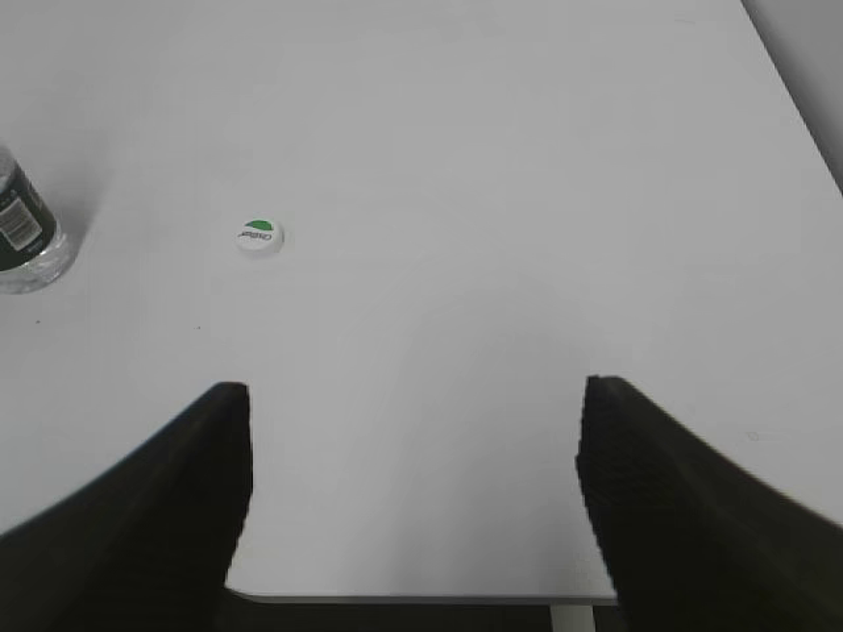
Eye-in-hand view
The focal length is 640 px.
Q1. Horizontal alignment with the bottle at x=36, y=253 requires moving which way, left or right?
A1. left

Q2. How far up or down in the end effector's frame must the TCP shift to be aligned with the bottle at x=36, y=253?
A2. down by 2.9 inches

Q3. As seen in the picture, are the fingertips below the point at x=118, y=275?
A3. yes

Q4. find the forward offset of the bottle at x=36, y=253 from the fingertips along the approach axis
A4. 11.4 inches

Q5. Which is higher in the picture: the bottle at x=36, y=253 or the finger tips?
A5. the bottle at x=36, y=253

